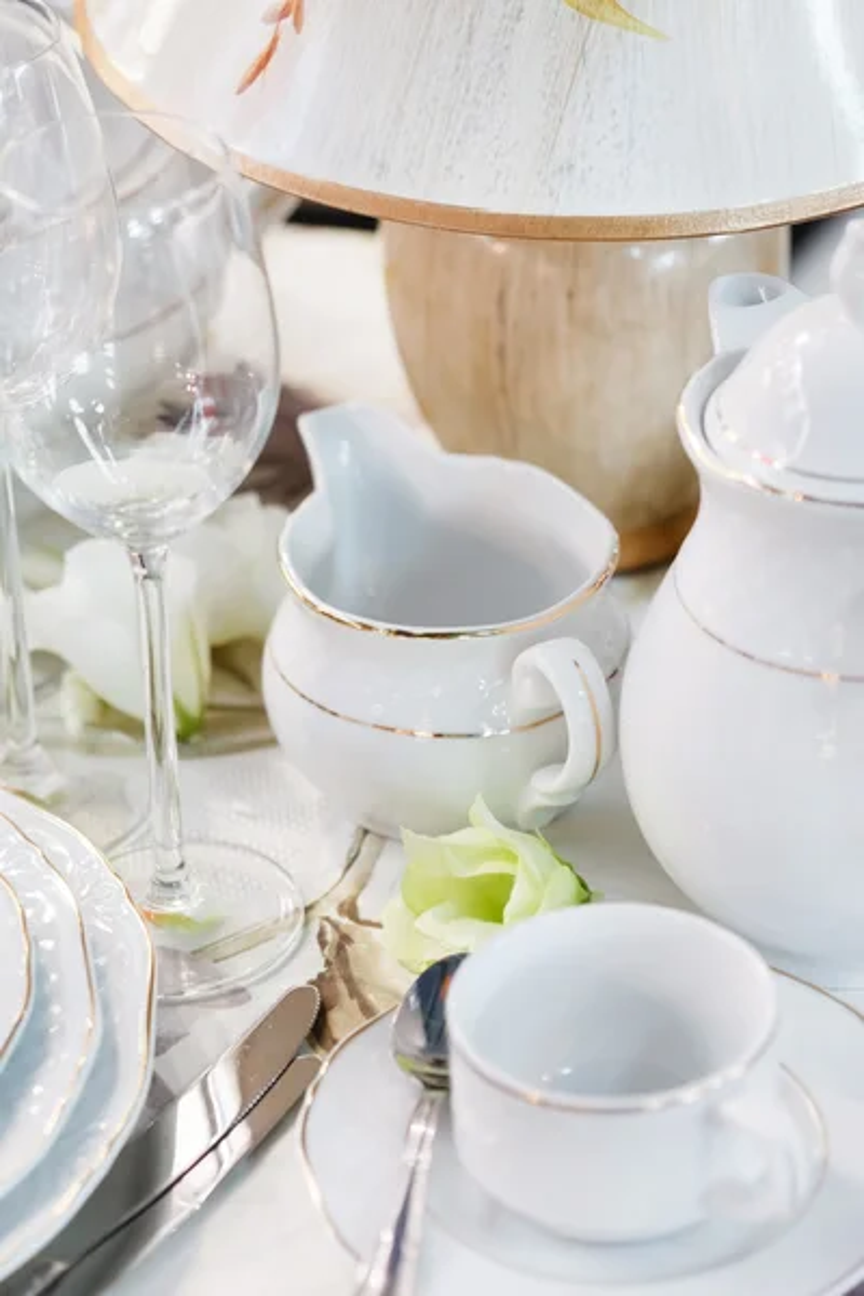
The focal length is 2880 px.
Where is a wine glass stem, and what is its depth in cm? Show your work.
Location: (163, 733)
Endpoints: (150, 551), (171, 910)
Size in pixels = √((171 − 150)² + (910 − 551)²) = 360 px
True size ≈ 10.1 cm
Distance = focal length × true size / size in pixels = 2880 × 10.1 / 360 = 80.8 cm
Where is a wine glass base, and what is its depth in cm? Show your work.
Location: (217, 919)
Endpoints: (139, 908), (301, 927)
Size in pixels = √((301 − 139)² + (927 − 908)²) = 163 px
True size ≈ 4.6 cm
Distance = focal length × true size / size in pixels = 2880 × 4.6 / 163 = 81.3 cm
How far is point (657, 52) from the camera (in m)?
0.739
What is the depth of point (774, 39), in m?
0.741
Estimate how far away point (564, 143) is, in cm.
74.1
